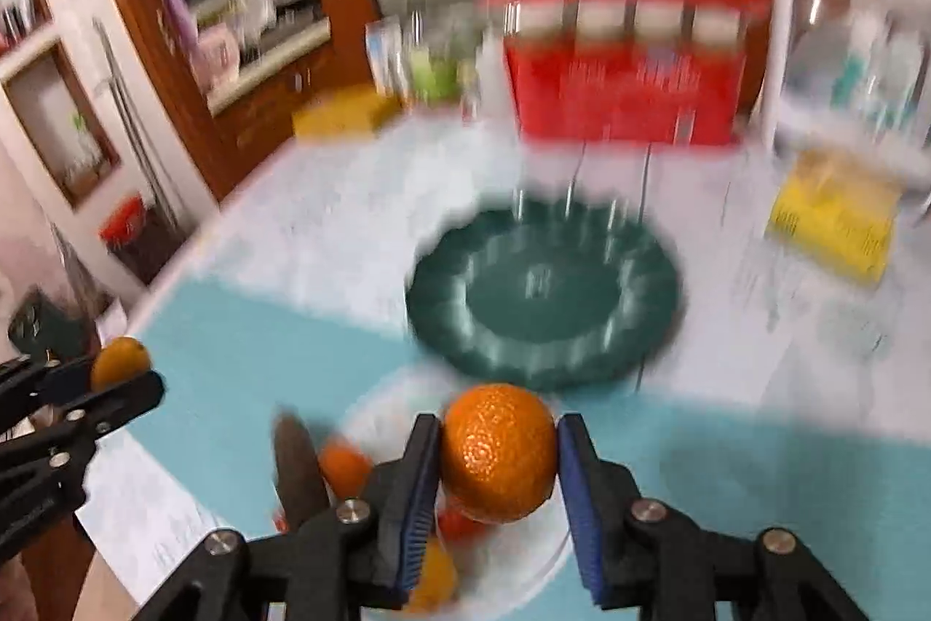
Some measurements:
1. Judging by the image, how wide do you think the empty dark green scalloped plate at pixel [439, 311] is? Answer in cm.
23.9 cm
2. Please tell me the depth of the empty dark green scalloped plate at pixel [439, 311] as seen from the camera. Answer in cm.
39.0 cm
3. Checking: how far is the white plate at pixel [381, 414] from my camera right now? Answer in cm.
34.4 cm
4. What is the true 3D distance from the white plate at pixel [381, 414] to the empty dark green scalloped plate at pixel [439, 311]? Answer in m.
0.104 m
